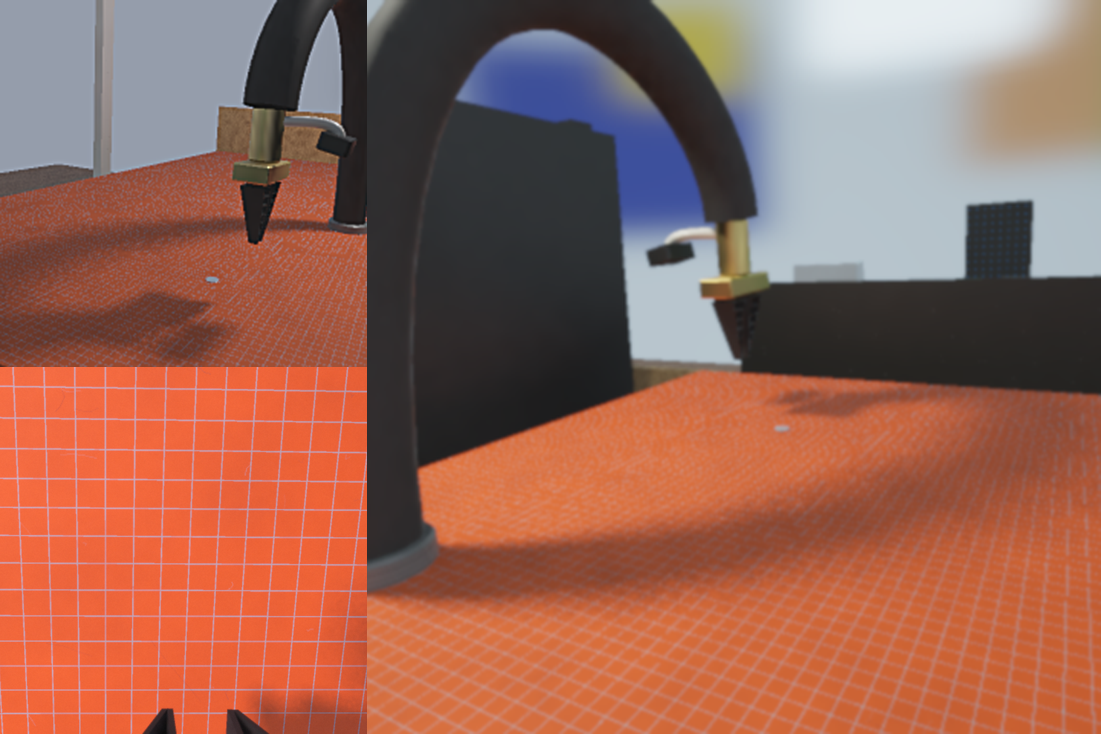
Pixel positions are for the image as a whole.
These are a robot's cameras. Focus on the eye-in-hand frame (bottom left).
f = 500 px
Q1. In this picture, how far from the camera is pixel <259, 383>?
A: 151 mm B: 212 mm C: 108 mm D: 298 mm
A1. B

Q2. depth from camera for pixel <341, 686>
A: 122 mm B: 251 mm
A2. B

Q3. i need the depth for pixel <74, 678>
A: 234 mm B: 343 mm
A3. A

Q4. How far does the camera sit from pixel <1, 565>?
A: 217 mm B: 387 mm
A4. A

